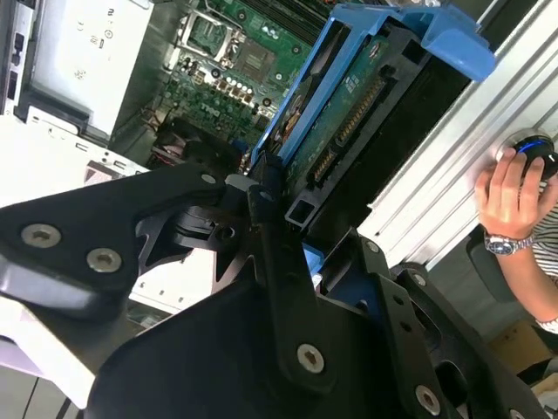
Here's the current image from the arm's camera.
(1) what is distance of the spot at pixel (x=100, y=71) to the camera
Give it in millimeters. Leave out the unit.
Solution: 304
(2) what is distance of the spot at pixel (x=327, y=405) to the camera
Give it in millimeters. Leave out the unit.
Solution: 62
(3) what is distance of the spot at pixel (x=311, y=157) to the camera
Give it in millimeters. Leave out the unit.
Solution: 129
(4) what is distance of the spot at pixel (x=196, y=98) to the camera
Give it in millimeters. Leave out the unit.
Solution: 457
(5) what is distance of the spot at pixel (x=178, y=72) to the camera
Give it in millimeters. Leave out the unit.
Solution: 437
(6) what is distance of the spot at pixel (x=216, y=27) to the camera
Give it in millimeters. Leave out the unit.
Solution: 410
